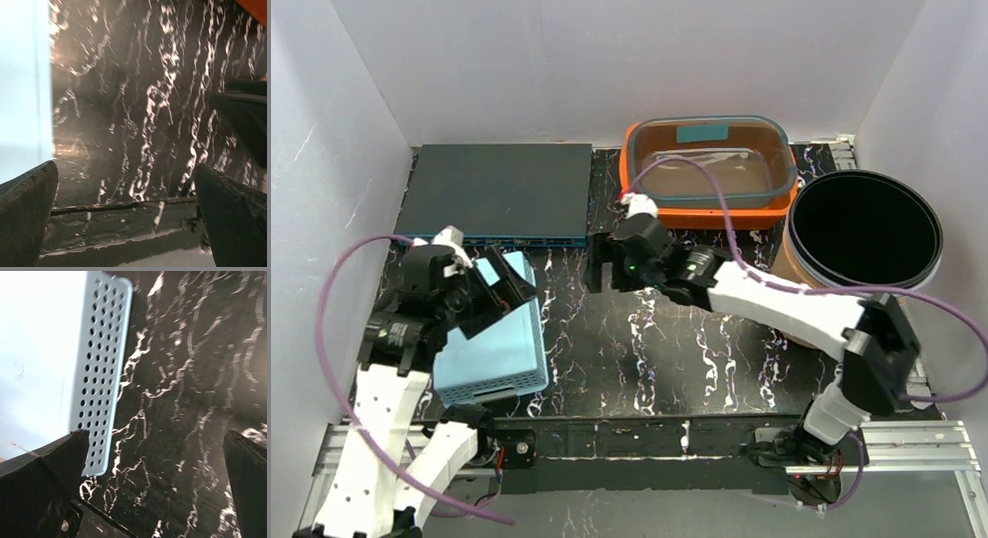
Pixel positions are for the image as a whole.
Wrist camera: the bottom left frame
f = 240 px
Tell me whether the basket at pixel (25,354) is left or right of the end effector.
left
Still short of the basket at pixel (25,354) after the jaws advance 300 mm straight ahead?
No
